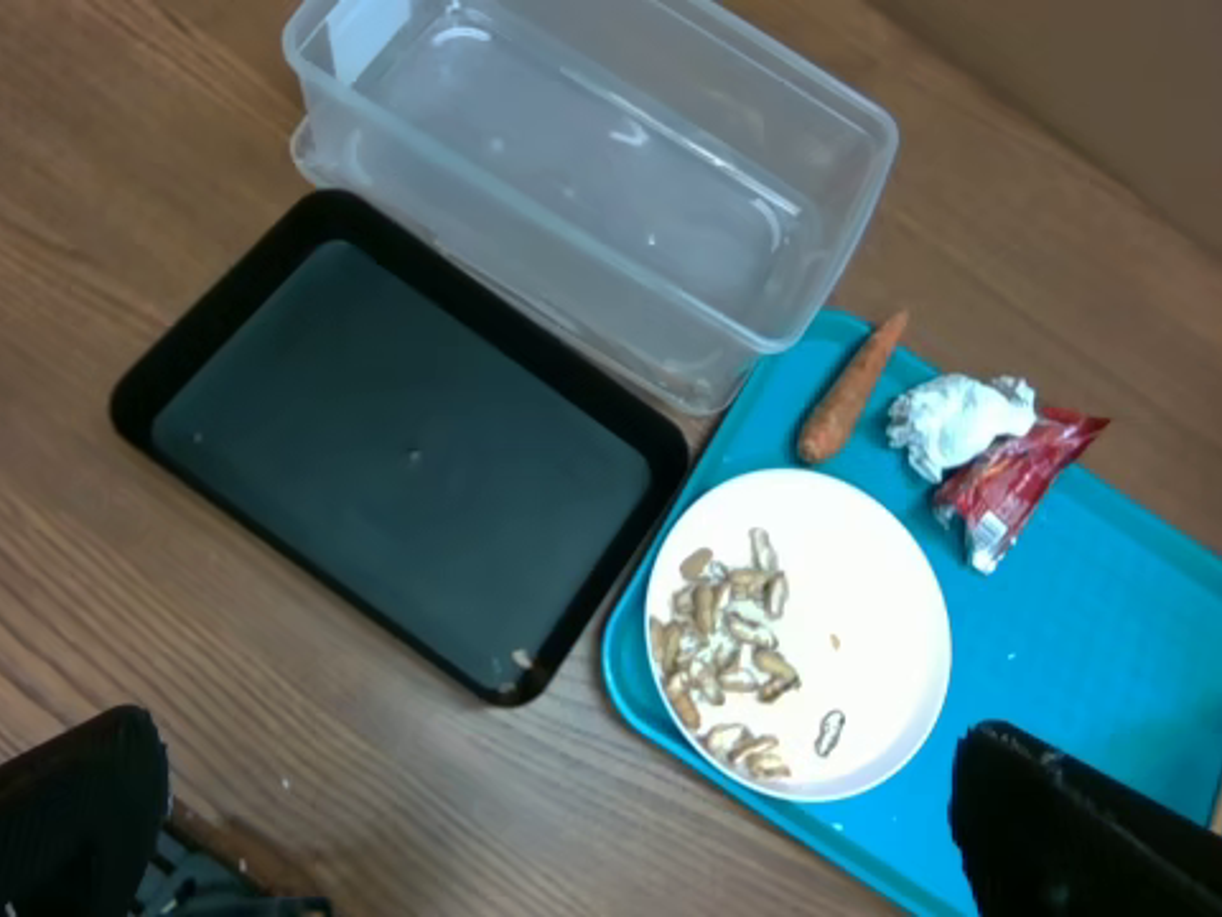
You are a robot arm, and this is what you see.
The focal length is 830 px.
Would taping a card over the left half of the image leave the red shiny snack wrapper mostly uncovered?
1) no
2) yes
2)
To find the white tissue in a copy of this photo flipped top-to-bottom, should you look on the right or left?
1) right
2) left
1)
